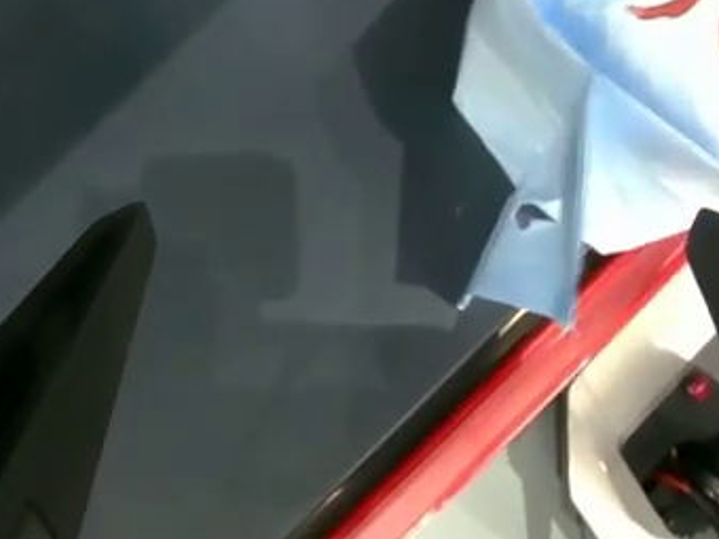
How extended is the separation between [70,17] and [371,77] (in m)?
0.101

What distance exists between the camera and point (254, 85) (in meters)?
0.219

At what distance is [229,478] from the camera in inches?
8.23

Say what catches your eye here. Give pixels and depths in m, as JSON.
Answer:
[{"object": "matte dark-grey shelf deck", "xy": [13, 81], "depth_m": 0.228}, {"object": "glossy red edge strip", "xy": [544, 377], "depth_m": 0.216}]

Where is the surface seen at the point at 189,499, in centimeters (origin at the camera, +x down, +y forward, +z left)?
(6.9, 20.9, 5.1)

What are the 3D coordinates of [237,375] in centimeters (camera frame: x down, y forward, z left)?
(3.2, 21.2, 3.7)

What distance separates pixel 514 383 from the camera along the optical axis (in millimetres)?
212

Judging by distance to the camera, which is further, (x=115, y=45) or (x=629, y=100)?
(x=115, y=45)

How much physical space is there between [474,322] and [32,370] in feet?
0.459

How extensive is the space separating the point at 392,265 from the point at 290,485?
7.2 cm

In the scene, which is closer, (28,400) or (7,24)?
(28,400)

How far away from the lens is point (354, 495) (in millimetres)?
209

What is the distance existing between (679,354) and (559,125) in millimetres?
864

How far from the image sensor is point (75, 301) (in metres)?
0.099

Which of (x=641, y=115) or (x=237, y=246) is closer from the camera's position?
(x=641, y=115)

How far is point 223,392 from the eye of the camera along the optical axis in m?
0.212

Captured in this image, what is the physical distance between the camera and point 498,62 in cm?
15.5

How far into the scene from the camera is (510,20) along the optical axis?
128 mm
